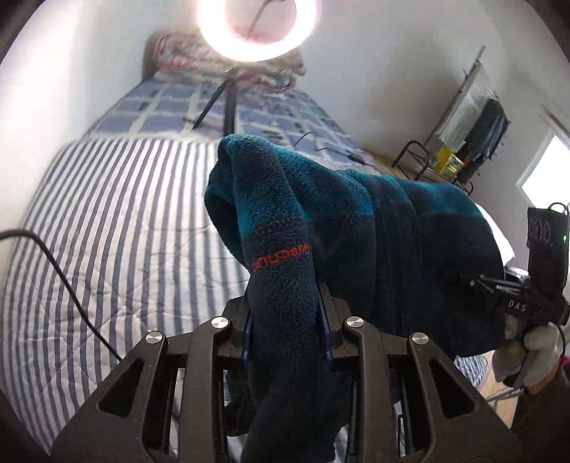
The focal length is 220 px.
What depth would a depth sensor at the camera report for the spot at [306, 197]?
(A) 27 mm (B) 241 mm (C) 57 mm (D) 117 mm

D

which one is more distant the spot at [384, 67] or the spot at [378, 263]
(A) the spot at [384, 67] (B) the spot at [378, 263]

A

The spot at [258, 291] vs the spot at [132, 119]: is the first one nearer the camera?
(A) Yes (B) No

A

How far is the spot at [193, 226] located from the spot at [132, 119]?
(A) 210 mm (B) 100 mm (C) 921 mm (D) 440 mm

D

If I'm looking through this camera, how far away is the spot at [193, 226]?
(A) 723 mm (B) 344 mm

B

